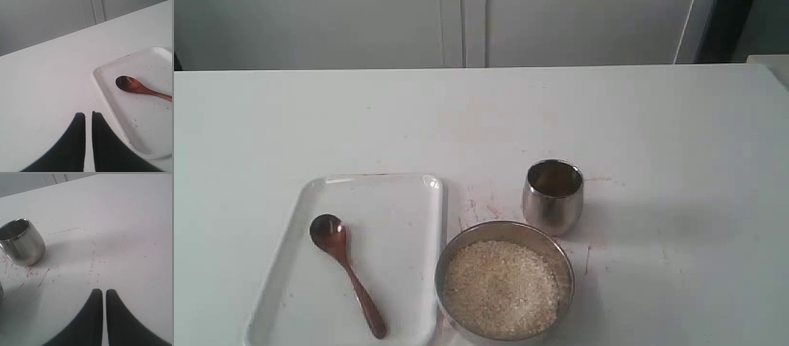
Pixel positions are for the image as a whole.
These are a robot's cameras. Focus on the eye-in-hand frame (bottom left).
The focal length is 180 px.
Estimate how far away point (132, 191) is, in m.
0.53
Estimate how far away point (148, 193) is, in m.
0.51
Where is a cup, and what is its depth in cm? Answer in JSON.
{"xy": [20, 242], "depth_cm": 33.1}
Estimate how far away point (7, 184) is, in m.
1.07
